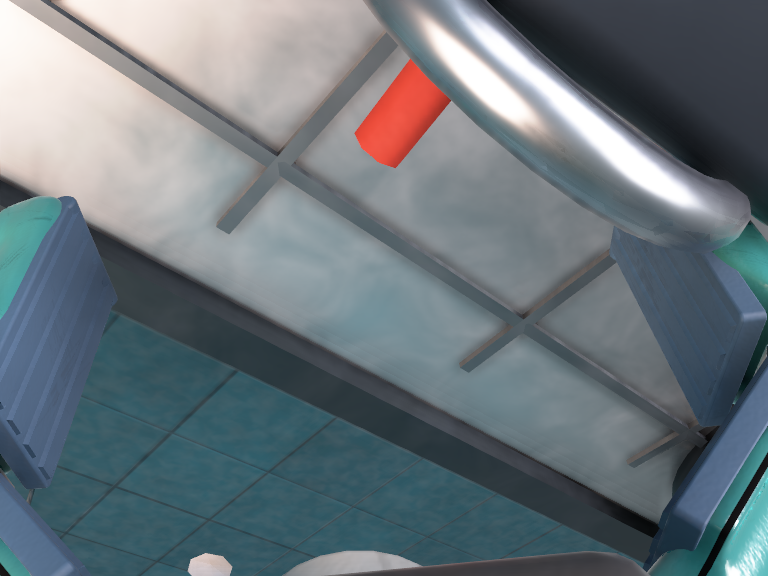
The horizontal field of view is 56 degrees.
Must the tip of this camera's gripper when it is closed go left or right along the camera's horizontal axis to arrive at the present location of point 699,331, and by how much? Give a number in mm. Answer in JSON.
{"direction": "right", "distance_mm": 51}

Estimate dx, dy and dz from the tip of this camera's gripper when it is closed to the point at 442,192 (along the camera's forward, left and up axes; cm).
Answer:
(24.2, -3.5, 3.7)

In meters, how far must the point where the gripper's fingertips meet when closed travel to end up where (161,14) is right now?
0.220

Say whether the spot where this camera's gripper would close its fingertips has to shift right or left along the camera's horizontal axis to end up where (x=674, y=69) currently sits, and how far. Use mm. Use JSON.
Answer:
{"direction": "right", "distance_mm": 38}

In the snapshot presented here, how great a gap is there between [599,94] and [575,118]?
0.054 feet

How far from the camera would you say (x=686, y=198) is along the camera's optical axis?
0.268ft

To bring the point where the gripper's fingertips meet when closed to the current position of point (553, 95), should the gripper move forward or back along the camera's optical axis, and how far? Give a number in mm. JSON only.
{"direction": "back", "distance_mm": 61}

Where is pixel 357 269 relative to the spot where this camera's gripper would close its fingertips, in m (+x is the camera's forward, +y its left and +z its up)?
(0.274, 0.010, -0.002)

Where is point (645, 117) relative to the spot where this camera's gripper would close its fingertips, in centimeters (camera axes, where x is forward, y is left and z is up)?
(-4.6, -3.7, 0.9)

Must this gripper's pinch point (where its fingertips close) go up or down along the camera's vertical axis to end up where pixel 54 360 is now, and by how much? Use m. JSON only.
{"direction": "down", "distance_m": 0.024}

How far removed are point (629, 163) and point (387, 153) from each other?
0.076 meters

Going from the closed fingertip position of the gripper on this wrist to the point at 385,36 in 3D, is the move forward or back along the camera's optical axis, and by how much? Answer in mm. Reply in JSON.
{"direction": "forward", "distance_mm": 180}

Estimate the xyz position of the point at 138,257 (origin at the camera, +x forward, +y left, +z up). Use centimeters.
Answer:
(39.1, 13.2, 1.6)

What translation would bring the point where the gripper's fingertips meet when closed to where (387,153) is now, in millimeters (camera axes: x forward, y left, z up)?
(12, -6, 15)

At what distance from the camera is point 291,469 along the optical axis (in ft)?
6.541

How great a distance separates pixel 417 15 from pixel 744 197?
5.1 cm

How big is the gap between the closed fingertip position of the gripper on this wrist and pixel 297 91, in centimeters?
21.7

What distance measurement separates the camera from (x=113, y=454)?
1899mm

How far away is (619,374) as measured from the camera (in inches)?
19.11

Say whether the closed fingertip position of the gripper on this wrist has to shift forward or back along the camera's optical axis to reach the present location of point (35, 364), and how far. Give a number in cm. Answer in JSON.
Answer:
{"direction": "back", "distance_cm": 2.8}
